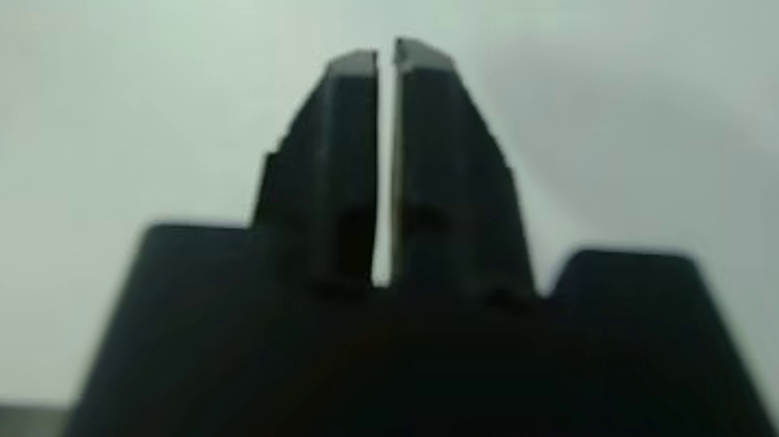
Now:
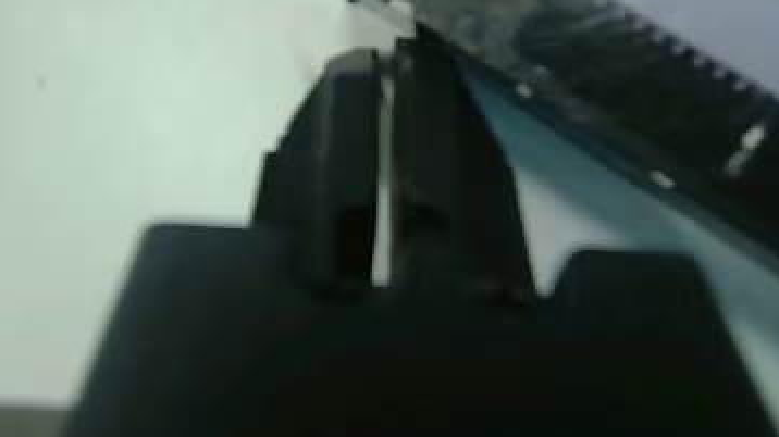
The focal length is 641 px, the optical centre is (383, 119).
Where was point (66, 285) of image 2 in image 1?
out of view
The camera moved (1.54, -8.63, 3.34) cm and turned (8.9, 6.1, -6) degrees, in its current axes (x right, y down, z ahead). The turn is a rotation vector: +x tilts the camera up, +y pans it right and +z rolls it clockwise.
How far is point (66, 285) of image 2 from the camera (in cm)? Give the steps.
In image 1: out of view, so can't triangulate
Estimated depth ≈ 13.2 cm
